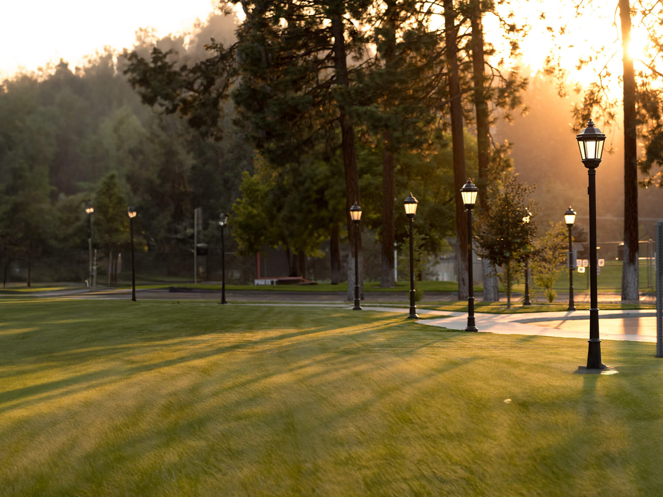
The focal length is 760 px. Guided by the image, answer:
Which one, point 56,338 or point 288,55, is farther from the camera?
point 288,55

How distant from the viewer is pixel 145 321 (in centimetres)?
2331

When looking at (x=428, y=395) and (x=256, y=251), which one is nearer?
(x=428, y=395)

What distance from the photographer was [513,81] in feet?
112

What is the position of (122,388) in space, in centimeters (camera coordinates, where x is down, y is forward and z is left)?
(197, 1078, 294)

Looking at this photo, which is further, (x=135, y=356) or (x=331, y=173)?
(x=331, y=173)

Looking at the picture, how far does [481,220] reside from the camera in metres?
29.8

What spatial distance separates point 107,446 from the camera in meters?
8.11

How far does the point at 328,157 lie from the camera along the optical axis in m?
42.6

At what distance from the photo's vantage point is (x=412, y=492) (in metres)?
7.08

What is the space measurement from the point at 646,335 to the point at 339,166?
113ft

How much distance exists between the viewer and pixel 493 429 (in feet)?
28.0

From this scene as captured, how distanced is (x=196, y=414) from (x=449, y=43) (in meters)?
28.6

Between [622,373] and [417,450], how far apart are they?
4878 millimetres

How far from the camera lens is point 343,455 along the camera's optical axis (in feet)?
25.7

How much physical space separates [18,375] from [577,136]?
9.99 meters

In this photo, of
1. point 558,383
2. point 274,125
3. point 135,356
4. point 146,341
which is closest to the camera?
point 558,383

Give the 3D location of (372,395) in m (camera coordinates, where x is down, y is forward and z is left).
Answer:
(1.95, 10.10, -0.55)

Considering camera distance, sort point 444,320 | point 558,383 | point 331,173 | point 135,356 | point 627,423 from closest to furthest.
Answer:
1. point 627,423
2. point 558,383
3. point 135,356
4. point 444,320
5. point 331,173

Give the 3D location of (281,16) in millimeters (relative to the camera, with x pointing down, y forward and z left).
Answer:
(-11104, 36540, 2406)

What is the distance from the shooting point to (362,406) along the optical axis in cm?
953

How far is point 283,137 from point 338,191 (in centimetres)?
1341

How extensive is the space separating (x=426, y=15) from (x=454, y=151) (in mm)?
6367
